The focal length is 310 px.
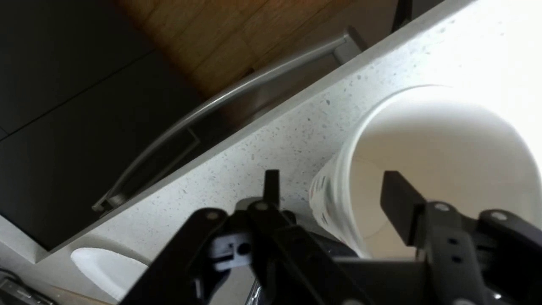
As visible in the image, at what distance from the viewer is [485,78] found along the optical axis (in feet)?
0.594

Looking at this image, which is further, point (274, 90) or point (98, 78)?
point (98, 78)

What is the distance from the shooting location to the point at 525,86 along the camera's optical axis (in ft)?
0.580

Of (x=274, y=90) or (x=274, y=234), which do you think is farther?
(x=274, y=90)

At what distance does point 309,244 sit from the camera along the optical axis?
0.303ft

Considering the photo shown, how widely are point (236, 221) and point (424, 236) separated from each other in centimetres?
6.7

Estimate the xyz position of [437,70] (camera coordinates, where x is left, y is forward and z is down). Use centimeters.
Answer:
(-9.9, 18.7, -5.0)

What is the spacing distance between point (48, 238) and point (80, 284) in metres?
0.154

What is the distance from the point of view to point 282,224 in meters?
0.110

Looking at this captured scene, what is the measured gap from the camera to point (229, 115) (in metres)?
1.291

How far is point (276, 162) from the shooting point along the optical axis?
276 mm

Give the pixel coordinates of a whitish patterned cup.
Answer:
(444, 140)

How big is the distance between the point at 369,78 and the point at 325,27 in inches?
37.69

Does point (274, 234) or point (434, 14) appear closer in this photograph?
point (274, 234)

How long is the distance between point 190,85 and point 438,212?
1.276 m

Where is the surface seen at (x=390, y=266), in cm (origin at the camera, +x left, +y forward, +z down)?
(-3.5, 9.2, 3.4)

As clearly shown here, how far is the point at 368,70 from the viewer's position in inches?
7.91

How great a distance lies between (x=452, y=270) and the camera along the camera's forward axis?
0.080 meters
